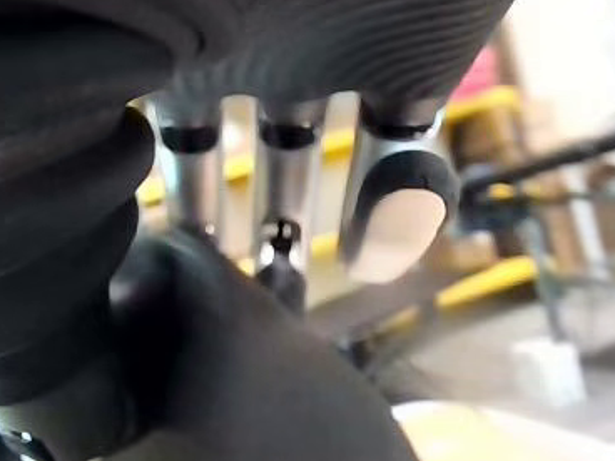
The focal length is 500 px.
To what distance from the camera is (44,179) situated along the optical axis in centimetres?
5.6

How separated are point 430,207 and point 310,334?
0.142ft

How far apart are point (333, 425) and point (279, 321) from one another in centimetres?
2.1

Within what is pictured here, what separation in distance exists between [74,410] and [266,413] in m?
0.030

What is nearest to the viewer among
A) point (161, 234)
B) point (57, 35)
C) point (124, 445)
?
point (57, 35)

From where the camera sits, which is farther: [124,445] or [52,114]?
[124,445]

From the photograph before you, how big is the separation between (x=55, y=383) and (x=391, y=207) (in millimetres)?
77

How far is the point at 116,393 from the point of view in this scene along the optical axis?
0.251 feet

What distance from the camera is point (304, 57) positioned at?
0.294ft

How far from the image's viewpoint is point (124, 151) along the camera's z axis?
6.3 cm

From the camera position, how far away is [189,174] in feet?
0.403

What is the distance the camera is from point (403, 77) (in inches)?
3.85

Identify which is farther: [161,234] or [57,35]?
[161,234]

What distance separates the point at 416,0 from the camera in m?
0.084

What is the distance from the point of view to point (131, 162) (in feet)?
0.211

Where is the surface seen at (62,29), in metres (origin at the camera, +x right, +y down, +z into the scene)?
(-0.026, -0.022, 0.053)

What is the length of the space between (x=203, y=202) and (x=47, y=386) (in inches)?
2.89

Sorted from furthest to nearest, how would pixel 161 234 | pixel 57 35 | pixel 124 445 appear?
pixel 161 234 → pixel 124 445 → pixel 57 35

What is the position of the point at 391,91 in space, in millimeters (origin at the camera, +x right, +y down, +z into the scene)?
(15, -25, 101)

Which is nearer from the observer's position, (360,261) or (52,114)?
(52,114)

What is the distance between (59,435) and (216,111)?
7.2cm

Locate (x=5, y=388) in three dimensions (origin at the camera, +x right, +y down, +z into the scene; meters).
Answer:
(-0.041, 0.021, 0.060)

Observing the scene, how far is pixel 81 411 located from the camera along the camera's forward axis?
71 millimetres
